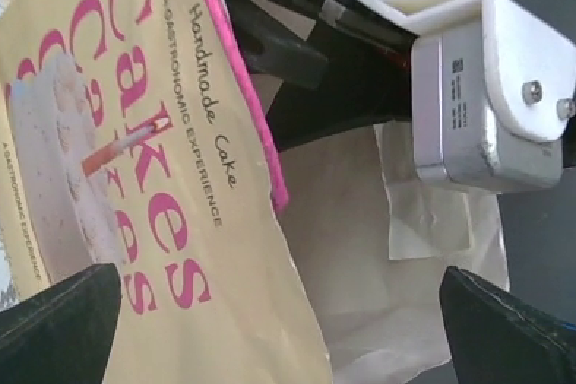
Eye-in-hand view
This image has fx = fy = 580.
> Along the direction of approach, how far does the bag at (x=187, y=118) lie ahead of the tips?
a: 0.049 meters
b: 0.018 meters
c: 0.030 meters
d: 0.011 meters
a
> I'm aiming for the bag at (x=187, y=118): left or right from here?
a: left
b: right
a
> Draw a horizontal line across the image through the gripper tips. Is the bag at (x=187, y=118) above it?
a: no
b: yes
b
